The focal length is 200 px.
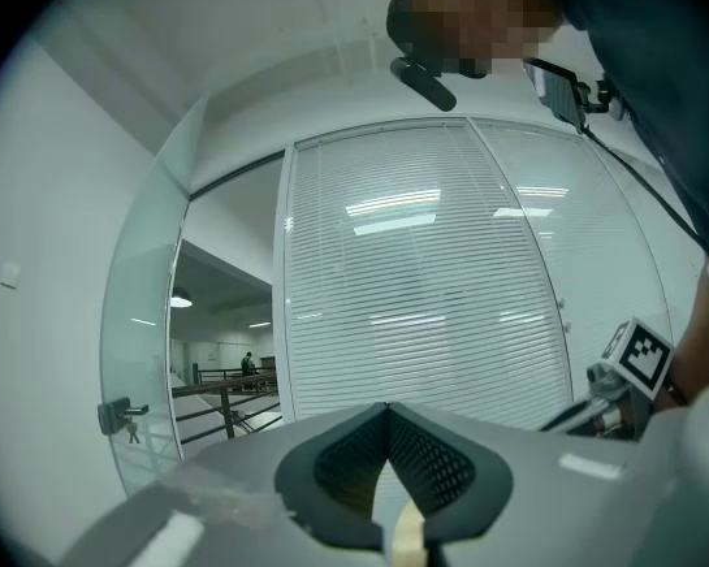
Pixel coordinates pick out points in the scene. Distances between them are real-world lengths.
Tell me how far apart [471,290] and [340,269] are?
520 millimetres

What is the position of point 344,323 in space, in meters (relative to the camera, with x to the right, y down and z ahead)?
(-0.040, 0.148, 0.723)

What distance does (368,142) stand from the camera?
969 mm

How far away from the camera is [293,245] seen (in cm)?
85.5

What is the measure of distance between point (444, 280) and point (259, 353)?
12.142ft

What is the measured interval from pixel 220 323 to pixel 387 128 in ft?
14.343

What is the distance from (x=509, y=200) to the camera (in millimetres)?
729

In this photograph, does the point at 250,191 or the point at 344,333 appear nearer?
the point at 344,333

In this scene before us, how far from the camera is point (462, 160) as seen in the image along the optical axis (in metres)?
0.834

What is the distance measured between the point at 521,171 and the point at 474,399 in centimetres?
113.6

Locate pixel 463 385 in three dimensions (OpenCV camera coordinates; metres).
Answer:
(0.385, 0.364, 0.577)

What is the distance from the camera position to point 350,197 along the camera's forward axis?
0.878 m

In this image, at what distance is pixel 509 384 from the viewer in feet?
1.761

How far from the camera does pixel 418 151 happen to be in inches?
35.20

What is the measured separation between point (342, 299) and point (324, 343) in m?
0.181

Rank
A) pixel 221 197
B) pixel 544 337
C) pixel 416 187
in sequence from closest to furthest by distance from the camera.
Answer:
1. pixel 544 337
2. pixel 416 187
3. pixel 221 197

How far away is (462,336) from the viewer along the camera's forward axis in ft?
2.060

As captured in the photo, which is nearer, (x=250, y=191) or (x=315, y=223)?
(x=315, y=223)

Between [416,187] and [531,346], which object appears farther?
[416,187]

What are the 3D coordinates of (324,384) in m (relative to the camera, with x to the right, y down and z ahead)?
(-0.117, 0.370, 0.671)

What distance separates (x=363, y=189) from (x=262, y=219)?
6.711 feet

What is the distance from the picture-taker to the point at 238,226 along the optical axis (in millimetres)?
2290

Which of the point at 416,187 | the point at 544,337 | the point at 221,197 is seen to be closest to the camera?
the point at 544,337
